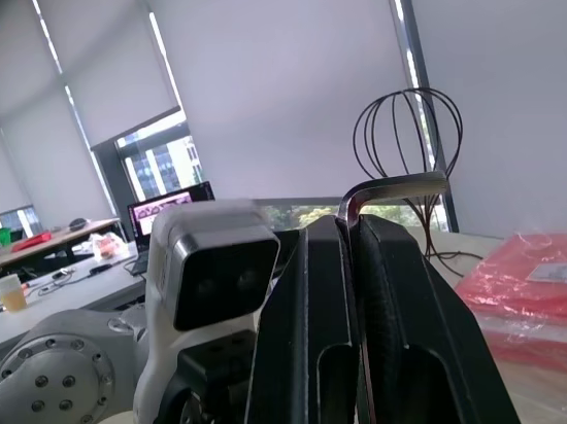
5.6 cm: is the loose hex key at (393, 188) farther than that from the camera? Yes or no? yes
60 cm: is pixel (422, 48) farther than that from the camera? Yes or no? yes
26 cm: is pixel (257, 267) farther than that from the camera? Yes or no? no
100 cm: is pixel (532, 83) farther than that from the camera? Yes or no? no
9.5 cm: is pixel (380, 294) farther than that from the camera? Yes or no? no
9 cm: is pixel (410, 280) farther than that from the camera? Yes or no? no
